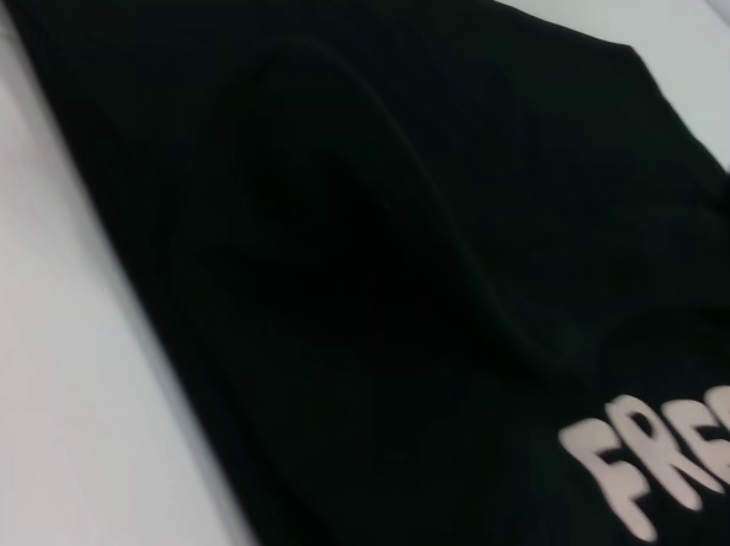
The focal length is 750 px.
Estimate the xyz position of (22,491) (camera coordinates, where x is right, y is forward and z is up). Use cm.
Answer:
(-8.3, 18.2, -5.3)

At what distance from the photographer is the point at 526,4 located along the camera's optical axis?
23.82 inches

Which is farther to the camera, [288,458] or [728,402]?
[728,402]

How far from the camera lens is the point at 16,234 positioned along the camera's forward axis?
0.746 ft

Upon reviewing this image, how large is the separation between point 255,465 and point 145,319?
56mm

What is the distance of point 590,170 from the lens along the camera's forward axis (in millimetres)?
458

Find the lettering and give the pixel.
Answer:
(669, 467)

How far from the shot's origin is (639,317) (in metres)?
0.38

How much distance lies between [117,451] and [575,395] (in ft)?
0.62

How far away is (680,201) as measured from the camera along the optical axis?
493 millimetres

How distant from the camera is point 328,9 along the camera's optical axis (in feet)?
1.39

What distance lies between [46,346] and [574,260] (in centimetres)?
26.8

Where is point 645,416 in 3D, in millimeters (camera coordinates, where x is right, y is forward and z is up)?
(122, 328, -63)

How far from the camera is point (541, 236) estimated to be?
15.33 inches

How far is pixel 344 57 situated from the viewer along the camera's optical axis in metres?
0.40

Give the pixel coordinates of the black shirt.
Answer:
[350,228]

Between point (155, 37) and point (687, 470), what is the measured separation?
11.43 inches

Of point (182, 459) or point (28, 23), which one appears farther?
point (28, 23)

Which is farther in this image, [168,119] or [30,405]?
[168,119]
